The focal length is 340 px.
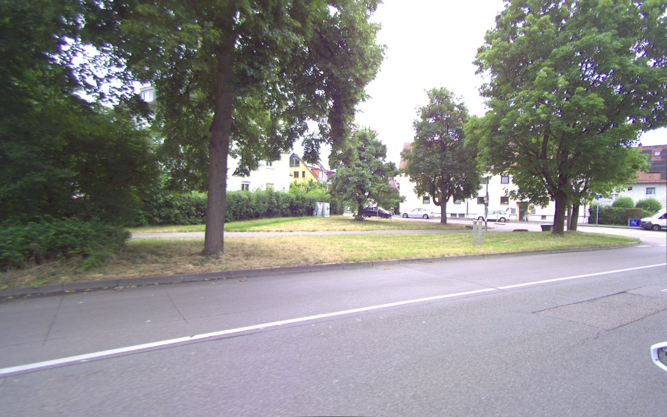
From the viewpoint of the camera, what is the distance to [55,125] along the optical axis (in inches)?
280

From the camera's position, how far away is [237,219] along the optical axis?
79.4 feet

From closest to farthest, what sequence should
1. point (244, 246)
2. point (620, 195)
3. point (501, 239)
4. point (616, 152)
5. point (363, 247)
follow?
point (244, 246), point (363, 247), point (501, 239), point (616, 152), point (620, 195)

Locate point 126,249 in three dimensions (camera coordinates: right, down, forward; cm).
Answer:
(-534, 94, 871)

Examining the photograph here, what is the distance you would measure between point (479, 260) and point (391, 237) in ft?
19.9

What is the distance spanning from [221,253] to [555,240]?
15501mm

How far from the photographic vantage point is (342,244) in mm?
13198

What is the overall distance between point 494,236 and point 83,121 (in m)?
17.5

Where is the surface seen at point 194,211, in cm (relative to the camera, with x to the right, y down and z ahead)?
(-900, 4, 2179)

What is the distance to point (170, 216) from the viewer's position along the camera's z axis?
65.9 feet

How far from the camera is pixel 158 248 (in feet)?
31.5

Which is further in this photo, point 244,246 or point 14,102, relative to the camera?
point 244,246

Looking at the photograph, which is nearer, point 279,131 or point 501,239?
point 279,131

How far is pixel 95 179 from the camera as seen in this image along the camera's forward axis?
28.3ft

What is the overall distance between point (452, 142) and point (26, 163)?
27.2 m

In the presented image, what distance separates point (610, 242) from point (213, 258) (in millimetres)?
20096

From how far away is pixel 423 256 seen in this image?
11.1 metres

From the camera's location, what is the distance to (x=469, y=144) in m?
23.1

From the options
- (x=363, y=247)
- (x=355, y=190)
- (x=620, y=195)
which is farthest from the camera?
(x=620, y=195)

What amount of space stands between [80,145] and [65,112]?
1813mm

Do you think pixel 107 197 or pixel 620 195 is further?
pixel 620 195

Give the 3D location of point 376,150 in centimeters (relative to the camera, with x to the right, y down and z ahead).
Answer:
(374, -544, 3201)

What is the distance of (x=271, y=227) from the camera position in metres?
21.6
